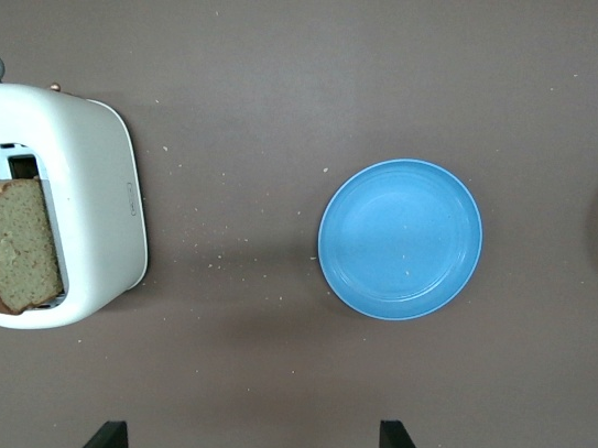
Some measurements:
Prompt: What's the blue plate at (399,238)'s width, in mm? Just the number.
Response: 201

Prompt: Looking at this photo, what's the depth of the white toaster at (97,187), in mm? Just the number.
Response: 409

